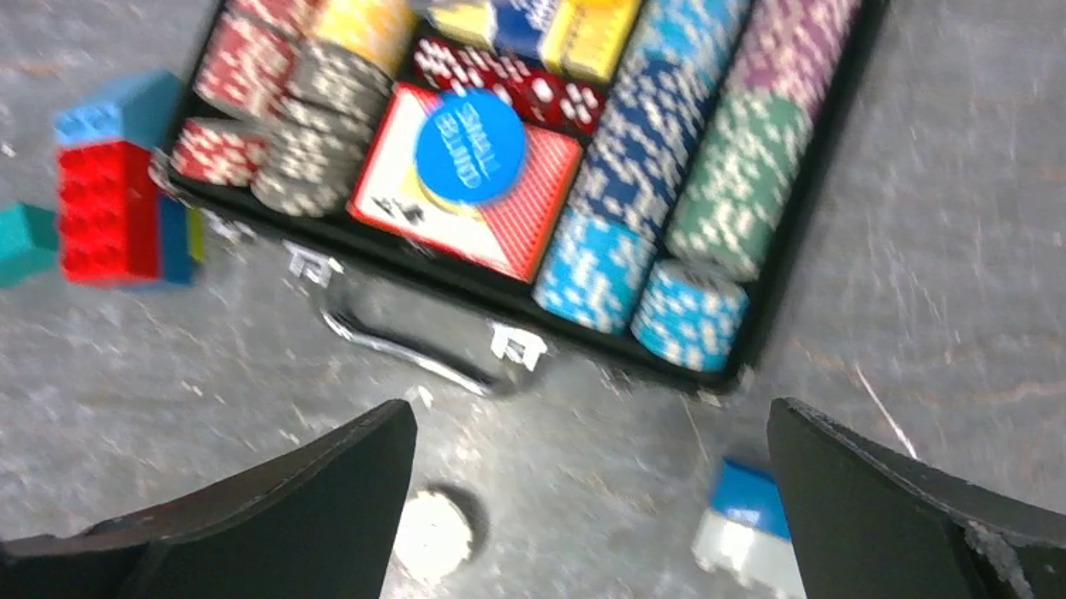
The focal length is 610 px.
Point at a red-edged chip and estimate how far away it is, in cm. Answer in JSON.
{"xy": [218, 156], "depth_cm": 27.5}
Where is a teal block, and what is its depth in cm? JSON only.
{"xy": [27, 222], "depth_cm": 31.0}
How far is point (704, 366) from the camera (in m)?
0.240
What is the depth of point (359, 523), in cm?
11.3
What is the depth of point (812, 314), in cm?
27.6
